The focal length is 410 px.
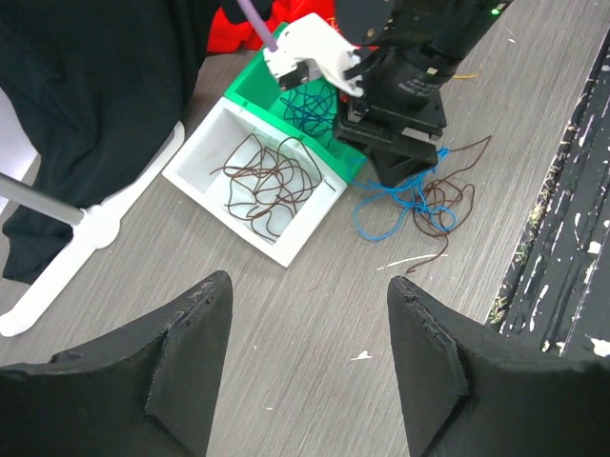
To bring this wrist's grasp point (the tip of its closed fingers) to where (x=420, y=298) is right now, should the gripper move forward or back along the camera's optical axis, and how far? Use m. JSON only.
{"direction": "back", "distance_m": 0.038}

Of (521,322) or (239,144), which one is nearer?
(521,322)

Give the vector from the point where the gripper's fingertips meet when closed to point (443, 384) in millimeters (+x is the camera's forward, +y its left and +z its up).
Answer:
(-67, -27, -13)

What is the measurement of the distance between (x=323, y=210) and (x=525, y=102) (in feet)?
0.889

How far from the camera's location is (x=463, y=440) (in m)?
0.072

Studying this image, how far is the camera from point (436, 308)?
10.4cm

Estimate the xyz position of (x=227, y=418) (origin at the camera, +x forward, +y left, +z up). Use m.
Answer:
(0.469, 0.088, -0.217)

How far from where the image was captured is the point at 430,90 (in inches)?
12.51

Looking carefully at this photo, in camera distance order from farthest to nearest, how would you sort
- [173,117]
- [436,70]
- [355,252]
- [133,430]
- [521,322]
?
[173,117]
[355,252]
[521,322]
[436,70]
[133,430]

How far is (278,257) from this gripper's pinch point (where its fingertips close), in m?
0.316

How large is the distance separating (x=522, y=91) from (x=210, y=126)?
0.375 metres

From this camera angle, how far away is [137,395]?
72 mm

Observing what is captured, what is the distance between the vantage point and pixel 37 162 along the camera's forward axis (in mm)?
671

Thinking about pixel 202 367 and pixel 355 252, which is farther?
pixel 355 252

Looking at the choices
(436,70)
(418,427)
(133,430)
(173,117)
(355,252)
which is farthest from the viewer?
(173,117)

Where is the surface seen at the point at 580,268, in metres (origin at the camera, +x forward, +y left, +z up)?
(0.411, -0.282, -0.041)

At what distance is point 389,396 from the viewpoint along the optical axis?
1.409ft

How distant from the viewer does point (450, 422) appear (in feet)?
0.260

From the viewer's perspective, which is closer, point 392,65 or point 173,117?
point 392,65

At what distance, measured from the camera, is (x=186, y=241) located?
549 mm

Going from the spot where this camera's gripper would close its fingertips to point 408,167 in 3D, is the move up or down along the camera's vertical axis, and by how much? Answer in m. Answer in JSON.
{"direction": "up", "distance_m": 0.077}

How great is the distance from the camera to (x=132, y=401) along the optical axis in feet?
0.228

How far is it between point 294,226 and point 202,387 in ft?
1.174

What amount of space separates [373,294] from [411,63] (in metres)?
0.255

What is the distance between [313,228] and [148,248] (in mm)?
241

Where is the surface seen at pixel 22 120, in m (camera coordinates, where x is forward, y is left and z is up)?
(0.603, 0.411, 0.157)

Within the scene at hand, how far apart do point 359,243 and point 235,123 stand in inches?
8.53
